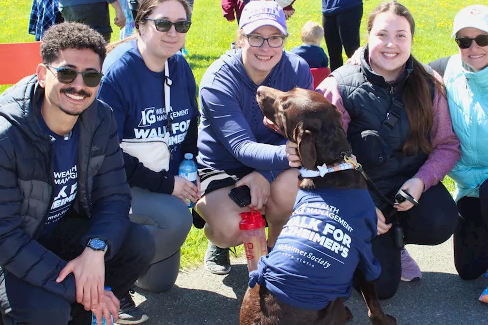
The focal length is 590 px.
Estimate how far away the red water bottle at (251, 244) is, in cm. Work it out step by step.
Endpoints: (244, 211), (256, 269)
Actual size ≈ 36.2 cm
Size in the image = √((256 - 244)² + (269 - 211)²) = 59 px
Depth = focal length · actual size / size in the image = 590 · 36.2 / 59 = 362.0 cm
